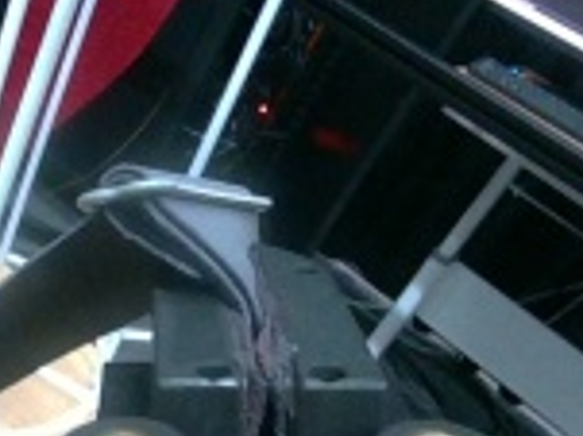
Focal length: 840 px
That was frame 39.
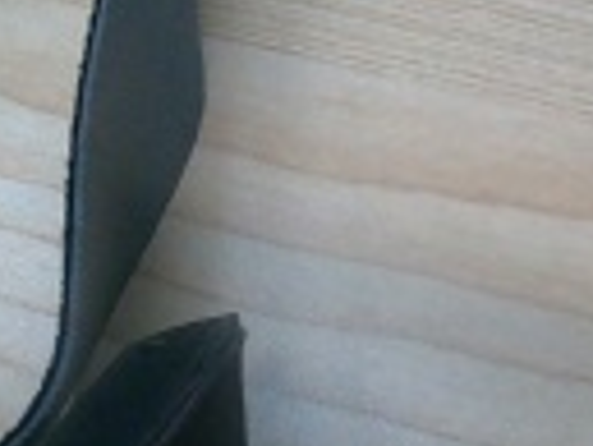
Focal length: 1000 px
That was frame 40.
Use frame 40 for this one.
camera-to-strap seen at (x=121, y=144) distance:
0.3 feet
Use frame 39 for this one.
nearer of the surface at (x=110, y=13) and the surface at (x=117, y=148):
the surface at (x=110, y=13)
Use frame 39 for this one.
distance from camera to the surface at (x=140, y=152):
5.4 feet
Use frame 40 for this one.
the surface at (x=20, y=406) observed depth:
0.4 feet
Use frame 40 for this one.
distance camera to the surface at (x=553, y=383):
0.4 feet
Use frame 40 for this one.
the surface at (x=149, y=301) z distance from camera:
0.4 feet
